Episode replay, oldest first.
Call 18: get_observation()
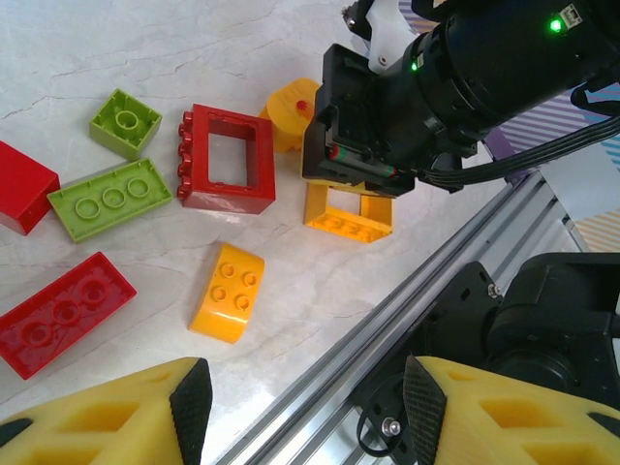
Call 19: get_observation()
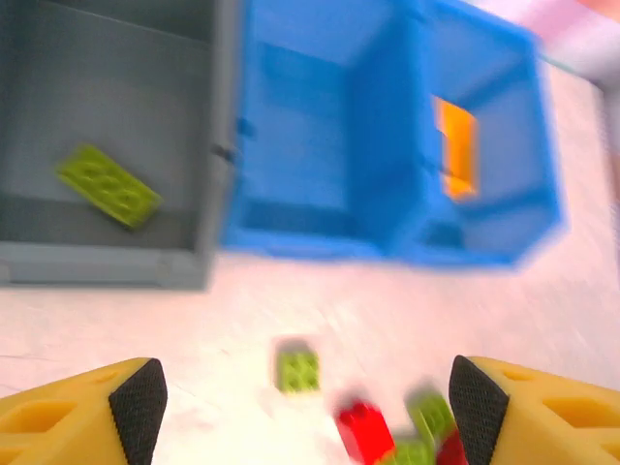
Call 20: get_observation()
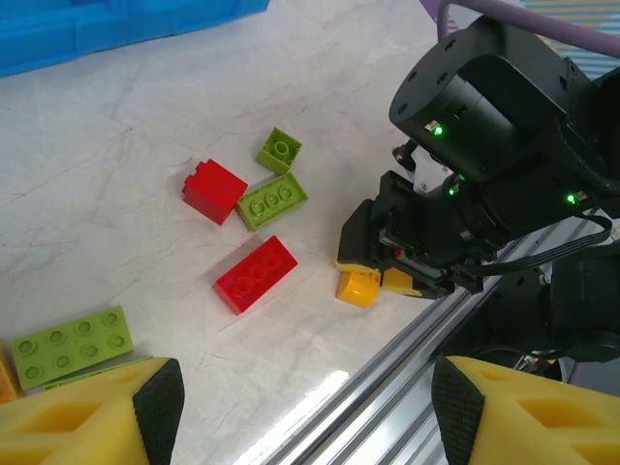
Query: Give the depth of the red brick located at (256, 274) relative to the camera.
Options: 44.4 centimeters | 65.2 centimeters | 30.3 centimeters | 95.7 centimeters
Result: 30.3 centimeters
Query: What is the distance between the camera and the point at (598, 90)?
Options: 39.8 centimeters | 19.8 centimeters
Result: 19.8 centimeters
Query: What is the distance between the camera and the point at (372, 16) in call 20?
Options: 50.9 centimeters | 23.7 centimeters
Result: 50.9 centimeters
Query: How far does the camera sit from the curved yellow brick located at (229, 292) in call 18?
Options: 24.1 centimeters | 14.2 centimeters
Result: 24.1 centimeters
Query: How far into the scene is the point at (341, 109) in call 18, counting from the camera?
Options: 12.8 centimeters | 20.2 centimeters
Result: 20.2 centimeters
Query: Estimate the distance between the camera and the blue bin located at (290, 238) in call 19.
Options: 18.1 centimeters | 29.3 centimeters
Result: 29.3 centimeters
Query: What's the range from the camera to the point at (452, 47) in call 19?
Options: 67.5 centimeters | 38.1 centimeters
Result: 38.1 centimeters
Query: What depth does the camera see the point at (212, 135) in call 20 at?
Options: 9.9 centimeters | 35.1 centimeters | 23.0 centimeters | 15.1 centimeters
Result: 35.1 centimeters
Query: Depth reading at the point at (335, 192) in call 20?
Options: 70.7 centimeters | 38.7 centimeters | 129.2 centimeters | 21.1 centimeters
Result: 38.7 centimeters
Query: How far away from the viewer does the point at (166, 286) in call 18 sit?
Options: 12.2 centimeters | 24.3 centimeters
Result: 24.3 centimeters
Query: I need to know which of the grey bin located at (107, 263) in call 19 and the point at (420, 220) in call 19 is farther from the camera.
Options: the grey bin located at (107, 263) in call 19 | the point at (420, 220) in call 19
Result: the point at (420, 220) in call 19
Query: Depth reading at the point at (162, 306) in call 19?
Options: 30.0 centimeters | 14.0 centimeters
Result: 30.0 centimeters
